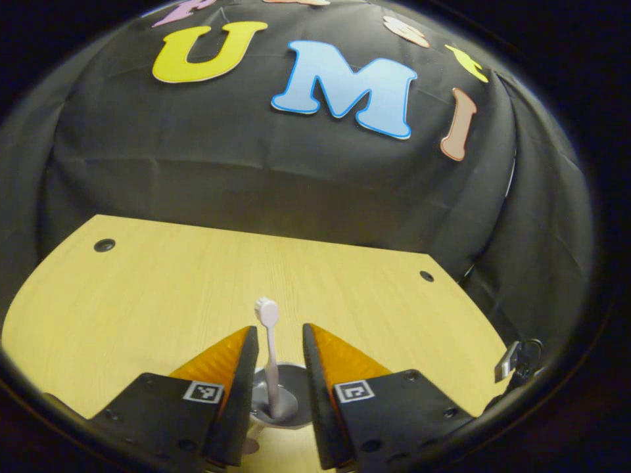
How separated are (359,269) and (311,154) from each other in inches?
13.95

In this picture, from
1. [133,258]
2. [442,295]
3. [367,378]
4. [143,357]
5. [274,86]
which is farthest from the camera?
[442,295]

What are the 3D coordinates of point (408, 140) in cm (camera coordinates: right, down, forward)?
(28.7, -31.0, 51.0)

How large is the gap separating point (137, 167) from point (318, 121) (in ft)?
1.810

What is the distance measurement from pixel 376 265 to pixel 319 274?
0.192m

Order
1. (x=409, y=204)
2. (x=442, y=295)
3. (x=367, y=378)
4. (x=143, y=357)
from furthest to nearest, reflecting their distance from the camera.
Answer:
(x=409, y=204), (x=442, y=295), (x=143, y=357), (x=367, y=378)

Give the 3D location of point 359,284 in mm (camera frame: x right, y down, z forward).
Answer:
(101, 120, 446)

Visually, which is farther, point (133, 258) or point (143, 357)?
point (133, 258)

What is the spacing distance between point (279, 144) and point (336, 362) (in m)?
0.534

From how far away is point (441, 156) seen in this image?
0.539m

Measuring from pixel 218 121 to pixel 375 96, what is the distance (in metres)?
0.439

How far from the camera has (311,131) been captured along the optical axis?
1.579 ft

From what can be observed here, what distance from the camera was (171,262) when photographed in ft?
1.091

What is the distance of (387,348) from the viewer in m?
0.291

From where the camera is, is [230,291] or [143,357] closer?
[143,357]

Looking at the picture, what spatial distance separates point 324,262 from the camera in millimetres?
496

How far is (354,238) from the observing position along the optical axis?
64.2 centimetres

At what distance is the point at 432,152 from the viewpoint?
533 millimetres

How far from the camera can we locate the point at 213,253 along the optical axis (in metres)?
0.406

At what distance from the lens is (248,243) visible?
48.4 cm

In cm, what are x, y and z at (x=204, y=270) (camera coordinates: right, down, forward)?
(-20.7, 7.4, 34.9)

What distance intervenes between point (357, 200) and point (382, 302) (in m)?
0.324
